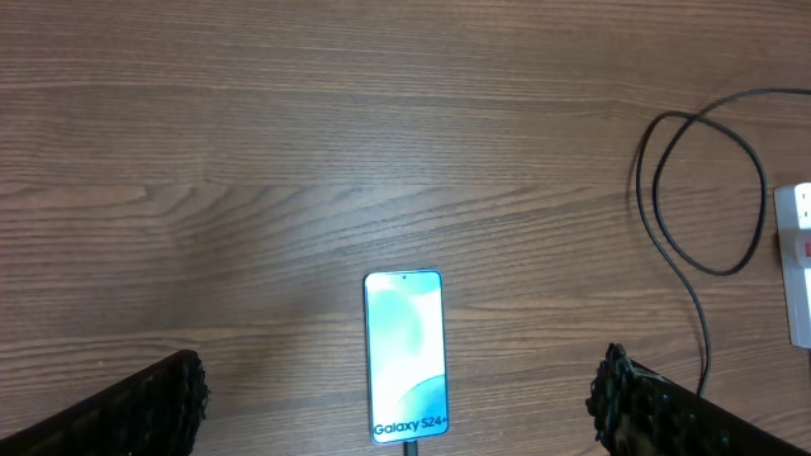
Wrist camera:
Operator: How much approach distance remains between the fingertips and the phone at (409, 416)? Roughly is fine.
Robot: About 199 mm along the axis.
Operator: What's the lateral misalignment of the phone relative to the jaws? Roughly is fine.
Robot: That's 3 mm right.
Operator: by how far is the phone above or below the gripper axis in the wrist cam image
Roughly is fine.
Robot: Go 257 mm down.
